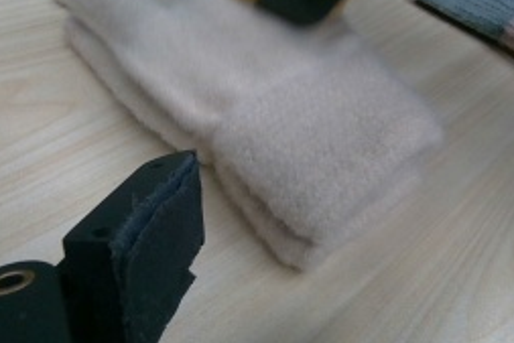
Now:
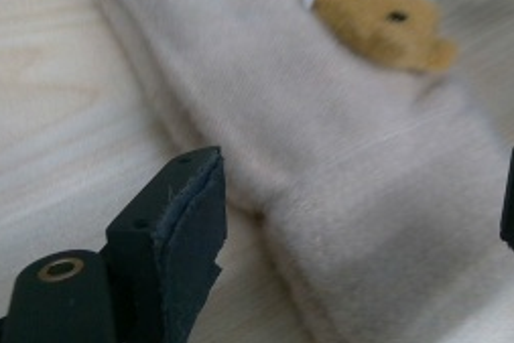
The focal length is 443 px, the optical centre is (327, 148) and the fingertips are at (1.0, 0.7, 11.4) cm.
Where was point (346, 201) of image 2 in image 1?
[265, 121]
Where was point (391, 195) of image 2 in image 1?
[300, 112]
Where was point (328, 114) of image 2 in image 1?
[243, 63]
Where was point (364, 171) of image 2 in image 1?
[278, 99]
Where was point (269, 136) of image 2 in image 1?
[201, 88]
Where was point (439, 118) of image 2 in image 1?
[338, 57]
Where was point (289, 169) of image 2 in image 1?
[220, 108]
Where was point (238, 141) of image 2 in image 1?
[179, 95]
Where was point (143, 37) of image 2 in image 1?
[106, 48]
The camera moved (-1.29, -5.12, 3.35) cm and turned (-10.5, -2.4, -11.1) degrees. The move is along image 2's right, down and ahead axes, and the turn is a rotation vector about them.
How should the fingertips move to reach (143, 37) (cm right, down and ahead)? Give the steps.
Same point in image 1: (106, 48)
Lens distortion: small
Corrected for the turn = (106, 48) rotated by (10.5, 2.4, 11.1) degrees = (147, -81)
Shift in y = -81 - 37 = -118 px
Pixels from centre = -81 - 148 = -229 px
Depth = (focal length * move down - pixels from centre * move ahead) / shift = (443 * (-5.12) - (-229) * 3.35) / (-118) = (-2268.16 - (-767.15)) / (-118) = -1501.01 / (-118) = 12.7 cm
Right of the camera = (x - centre x) * depth / focal length = (143 - 327) * 12.7 / 443 = -5.3 cm
Down from the camera = (y - centre y) * depth / focal length = (37 - 148) * 12.7 / 443 = -3.2 cm
From the fingertips = (right, down, depth) - fingertips = (-5.3, -3.2, 12.7) - (1.0, 0.7, 11.4) = (-6.3, -3.9, 1.3) cm
Between the fingers? no
